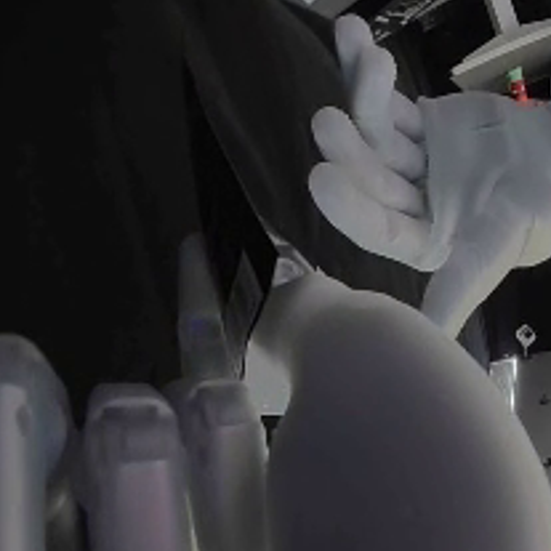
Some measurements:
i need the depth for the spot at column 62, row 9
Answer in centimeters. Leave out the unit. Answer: 51.0
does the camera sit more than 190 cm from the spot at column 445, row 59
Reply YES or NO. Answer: YES
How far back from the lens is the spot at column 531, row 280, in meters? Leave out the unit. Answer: 2.324
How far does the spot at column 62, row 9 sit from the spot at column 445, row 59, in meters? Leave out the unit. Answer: 2.643
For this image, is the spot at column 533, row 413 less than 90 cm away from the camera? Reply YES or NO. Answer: NO
